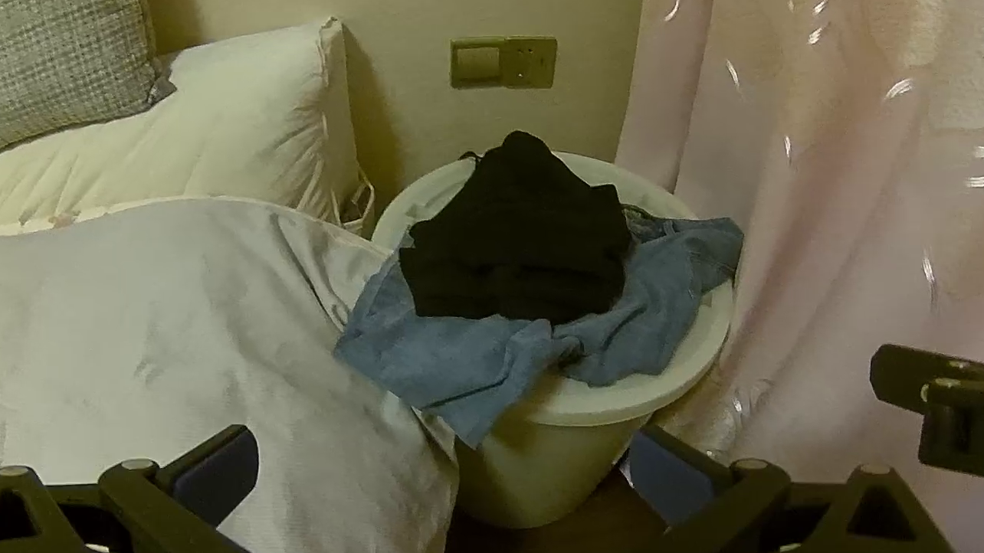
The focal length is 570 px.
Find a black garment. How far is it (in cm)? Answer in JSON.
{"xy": [529, 241], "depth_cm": 53.6}
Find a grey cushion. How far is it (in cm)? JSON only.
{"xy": [31, 23], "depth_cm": 39.8}
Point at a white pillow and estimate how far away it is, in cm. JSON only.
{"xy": [257, 120], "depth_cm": 53.5}
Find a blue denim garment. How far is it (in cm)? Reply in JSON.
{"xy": [457, 369], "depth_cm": 45.1}
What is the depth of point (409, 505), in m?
0.44
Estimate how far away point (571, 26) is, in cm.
66.6
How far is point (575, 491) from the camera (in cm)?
74.0
